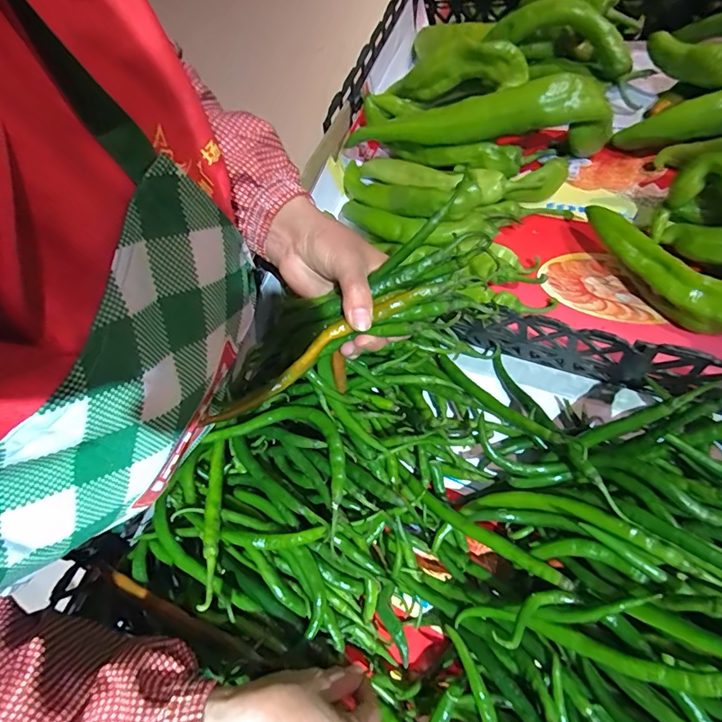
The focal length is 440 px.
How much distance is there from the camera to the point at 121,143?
0.679ft

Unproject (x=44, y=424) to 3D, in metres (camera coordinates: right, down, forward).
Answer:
(-0.131, 0.026, 0.184)

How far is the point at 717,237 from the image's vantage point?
41.0 centimetres

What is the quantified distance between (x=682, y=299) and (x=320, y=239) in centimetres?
33.2

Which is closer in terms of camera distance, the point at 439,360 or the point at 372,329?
the point at 372,329

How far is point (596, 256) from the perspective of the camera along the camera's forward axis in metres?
0.476

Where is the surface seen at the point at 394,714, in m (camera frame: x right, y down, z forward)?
(0.027, 0.291, 0.365)

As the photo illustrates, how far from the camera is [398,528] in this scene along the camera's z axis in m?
0.392

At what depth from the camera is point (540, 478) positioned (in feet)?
1.258

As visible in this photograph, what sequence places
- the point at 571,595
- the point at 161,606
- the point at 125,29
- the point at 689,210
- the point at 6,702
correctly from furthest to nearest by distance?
1. the point at 689,210
2. the point at 161,606
3. the point at 571,595
4. the point at 6,702
5. the point at 125,29

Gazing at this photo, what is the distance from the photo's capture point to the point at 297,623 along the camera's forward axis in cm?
37.3

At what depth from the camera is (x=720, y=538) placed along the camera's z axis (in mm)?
314

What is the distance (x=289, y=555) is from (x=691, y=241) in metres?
0.475

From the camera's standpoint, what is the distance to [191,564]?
0.399m

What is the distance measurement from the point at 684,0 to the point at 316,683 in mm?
786

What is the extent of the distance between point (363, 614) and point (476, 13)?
0.741 meters

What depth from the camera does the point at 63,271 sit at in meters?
0.196

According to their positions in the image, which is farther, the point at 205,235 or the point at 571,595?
the point at 571,595

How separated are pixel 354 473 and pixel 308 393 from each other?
0.098 meters

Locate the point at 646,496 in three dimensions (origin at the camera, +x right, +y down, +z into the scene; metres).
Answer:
(0.217, 0.103, 0.337)

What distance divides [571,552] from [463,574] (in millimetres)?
90

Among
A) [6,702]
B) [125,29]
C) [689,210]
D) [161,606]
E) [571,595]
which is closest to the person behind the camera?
[125,29]
